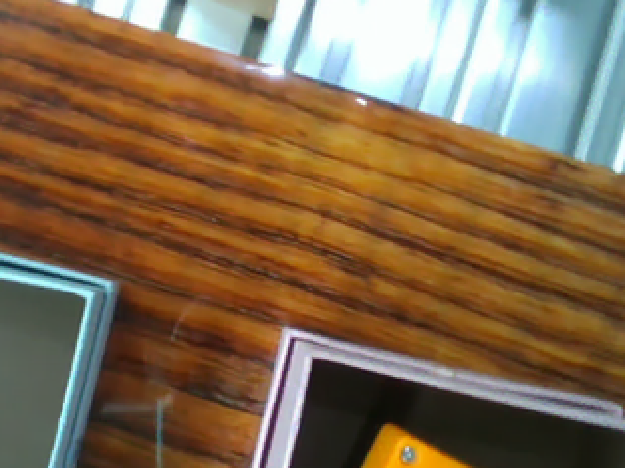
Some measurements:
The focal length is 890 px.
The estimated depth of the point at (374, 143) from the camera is 43.2cm.
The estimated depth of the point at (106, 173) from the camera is 41.8cm.
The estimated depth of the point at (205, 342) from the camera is 41.9cm.
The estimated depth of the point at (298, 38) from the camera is 43.3cm.
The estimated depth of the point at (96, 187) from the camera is 41.7cm.
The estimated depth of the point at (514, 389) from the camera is 38.9cm.
